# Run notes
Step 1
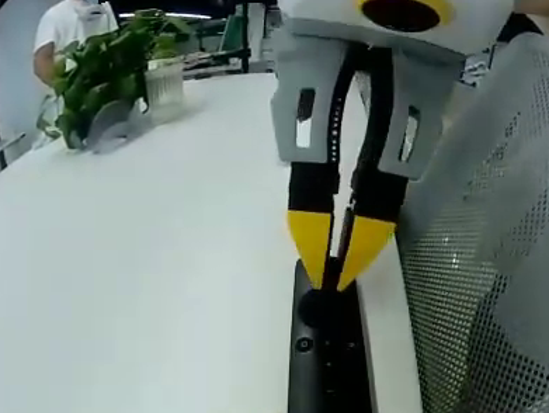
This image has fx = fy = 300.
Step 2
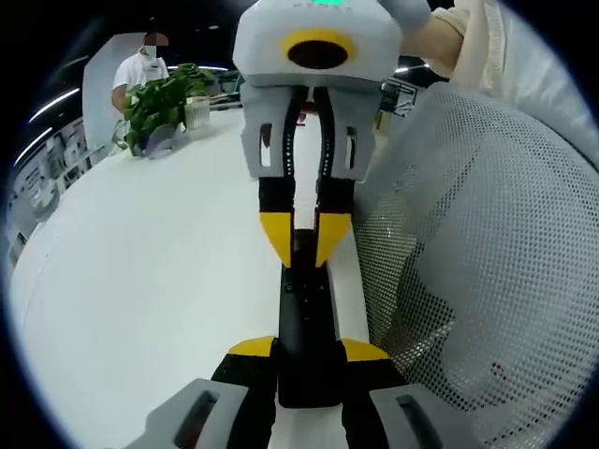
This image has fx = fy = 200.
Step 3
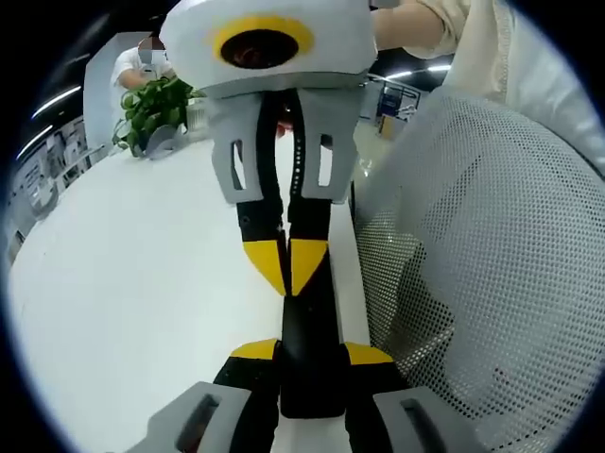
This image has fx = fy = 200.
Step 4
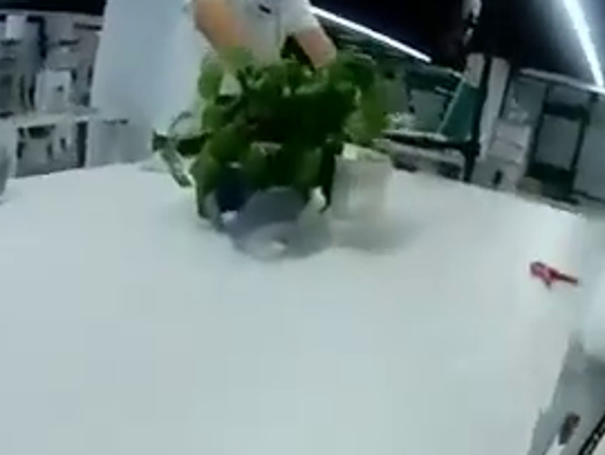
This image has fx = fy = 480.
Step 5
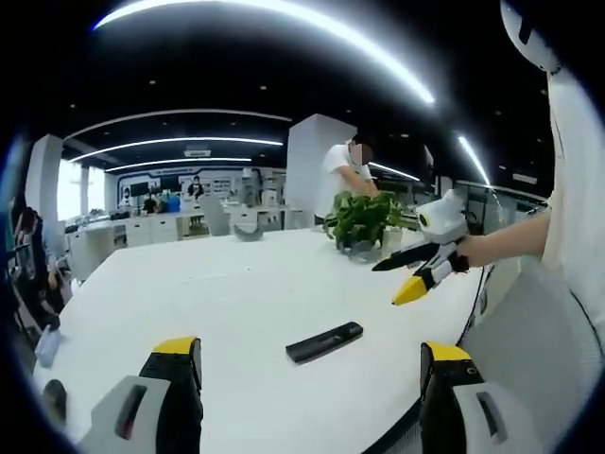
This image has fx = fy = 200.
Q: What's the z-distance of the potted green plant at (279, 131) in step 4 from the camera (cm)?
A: about 68.8cm
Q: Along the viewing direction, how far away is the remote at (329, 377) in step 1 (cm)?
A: about 11.3cm
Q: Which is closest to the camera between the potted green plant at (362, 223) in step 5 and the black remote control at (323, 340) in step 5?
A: the black remote control
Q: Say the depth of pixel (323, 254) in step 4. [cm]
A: about 64.0cm
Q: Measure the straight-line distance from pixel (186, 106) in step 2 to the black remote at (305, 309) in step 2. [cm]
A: about 62.6cm
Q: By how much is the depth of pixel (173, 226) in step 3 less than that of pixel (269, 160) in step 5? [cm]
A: 455.6cm
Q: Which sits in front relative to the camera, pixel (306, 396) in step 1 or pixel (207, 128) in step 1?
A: pixel (306, 396) in step 1
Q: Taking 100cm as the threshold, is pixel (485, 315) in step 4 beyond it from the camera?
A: no
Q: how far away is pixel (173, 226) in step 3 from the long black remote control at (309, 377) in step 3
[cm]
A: about 21.4cm
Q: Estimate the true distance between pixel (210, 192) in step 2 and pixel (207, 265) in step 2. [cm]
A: about 13.9cm
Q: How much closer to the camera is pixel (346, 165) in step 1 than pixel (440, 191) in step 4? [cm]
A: 93.1cm
